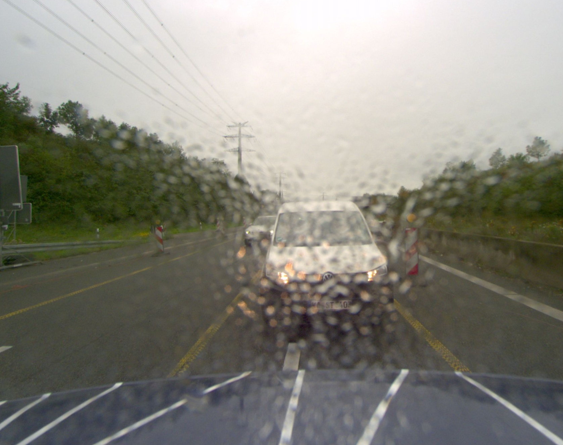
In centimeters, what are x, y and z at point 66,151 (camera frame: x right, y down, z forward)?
(-2376, -798, 3571)

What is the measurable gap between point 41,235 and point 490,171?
84.4 metres

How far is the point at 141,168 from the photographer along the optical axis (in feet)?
147

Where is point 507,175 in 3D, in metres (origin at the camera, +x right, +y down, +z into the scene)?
(45.86, -9.38, 58.38)

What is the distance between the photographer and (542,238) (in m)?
7.08

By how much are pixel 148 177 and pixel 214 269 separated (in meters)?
37.6

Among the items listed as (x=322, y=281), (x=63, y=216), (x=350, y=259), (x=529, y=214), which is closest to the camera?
(x=322, y=281)

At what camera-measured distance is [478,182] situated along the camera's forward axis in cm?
6610

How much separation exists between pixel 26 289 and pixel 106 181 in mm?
28947

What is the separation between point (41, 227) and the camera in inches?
1055

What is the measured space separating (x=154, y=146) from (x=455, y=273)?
6497 cm

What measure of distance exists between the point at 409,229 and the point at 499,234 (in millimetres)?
7043

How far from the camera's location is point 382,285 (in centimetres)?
390

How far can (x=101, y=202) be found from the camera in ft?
103

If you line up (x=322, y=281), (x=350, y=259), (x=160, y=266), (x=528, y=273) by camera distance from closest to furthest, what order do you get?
1. (x=322, y=281)
2. (x=350, y=259)
3. (x=528, y=273)
4. (x=160, y=266)

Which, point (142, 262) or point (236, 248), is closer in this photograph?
point (142, 262)

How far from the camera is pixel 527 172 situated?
55079 millimetres

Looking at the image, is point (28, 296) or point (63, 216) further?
point (63, 216)

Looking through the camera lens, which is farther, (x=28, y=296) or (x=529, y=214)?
(x=529, y=214)

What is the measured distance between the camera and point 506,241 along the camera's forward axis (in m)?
8.13

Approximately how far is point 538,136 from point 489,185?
21276 mm

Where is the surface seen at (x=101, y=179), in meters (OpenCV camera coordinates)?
(-18.97, -4.55, 33.79)

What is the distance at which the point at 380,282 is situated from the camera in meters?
3.90
